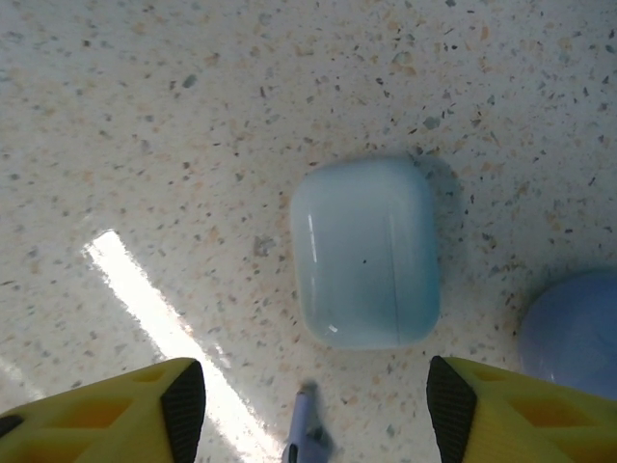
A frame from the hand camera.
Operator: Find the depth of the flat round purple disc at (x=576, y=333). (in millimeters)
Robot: Approximately 110 mm
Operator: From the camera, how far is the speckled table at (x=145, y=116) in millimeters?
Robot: Approximately 136 mm
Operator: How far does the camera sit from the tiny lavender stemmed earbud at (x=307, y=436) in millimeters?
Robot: Approximately 136 mm
